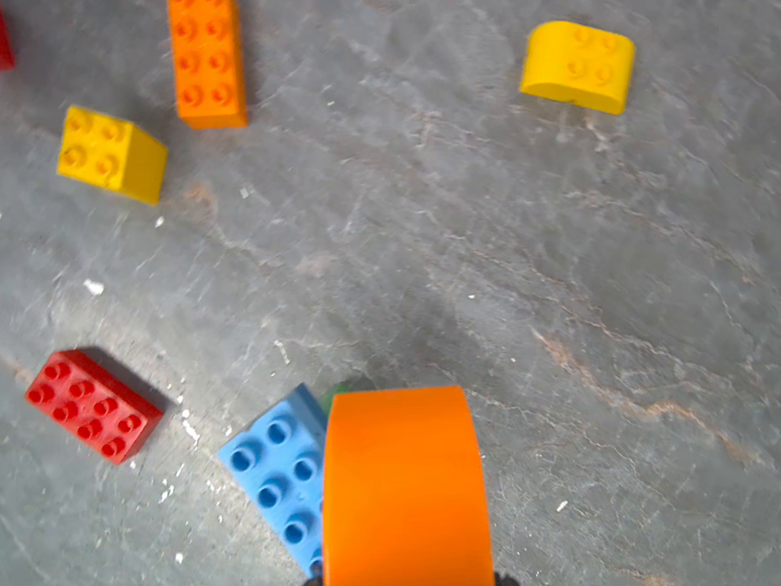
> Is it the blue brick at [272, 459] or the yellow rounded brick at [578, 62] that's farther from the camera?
The yellow rounded brick
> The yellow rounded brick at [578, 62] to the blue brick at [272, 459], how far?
25.2cm
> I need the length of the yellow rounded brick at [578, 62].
6.1cm
